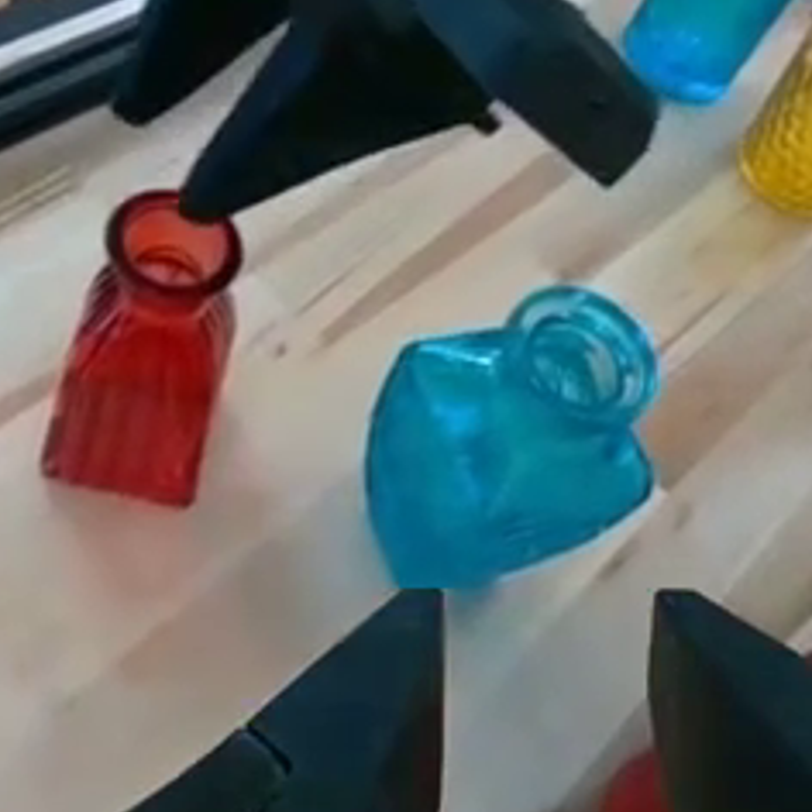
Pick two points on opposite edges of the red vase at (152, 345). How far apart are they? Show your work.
Real span ≈ 4.4 cm
Endpoints: (75, 327), (226, 363)
Span in pixels = sqrt((226 - 75)^2 + (363 - 327)^2) = 155 px
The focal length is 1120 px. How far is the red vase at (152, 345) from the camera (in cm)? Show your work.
Depth = focal length * real span / span in pixels = 1120 * 4.4 / 155 = 31.8 cm
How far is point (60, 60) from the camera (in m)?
0.439
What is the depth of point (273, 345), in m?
0.429
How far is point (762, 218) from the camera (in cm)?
56.8
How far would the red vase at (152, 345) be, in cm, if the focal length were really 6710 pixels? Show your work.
Depth = focal length * real span / span in pixels = 6710 * 4.4 / 155 = 190.5 cm
